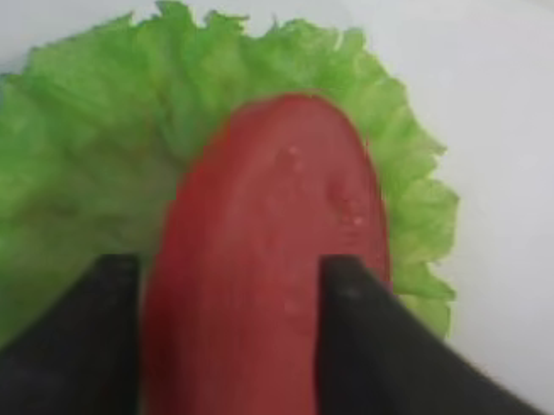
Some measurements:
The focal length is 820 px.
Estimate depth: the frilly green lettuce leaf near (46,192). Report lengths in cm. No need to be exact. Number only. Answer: 18
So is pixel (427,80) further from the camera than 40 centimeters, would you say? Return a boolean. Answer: False
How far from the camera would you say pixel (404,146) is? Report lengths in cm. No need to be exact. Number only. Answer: 19
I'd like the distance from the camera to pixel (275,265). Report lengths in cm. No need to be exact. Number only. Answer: 13
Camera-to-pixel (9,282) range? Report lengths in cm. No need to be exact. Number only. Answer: 18
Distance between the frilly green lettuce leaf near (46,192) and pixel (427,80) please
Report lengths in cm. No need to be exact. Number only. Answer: 10
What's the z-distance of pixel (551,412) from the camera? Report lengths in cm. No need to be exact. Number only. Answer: 22
